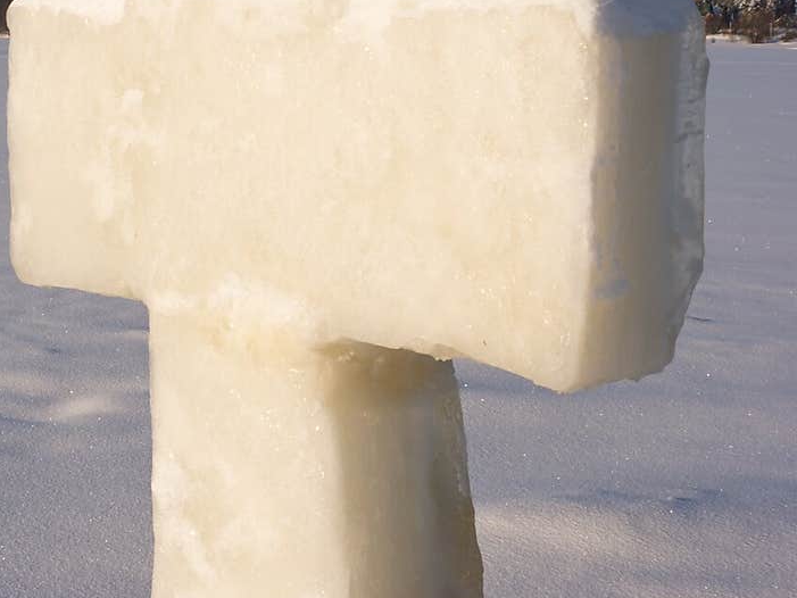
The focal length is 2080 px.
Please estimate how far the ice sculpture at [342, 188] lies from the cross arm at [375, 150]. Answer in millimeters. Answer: From the ice sculpture at [342, 188] to the cross arm at [375, 150] it is 93 mm.
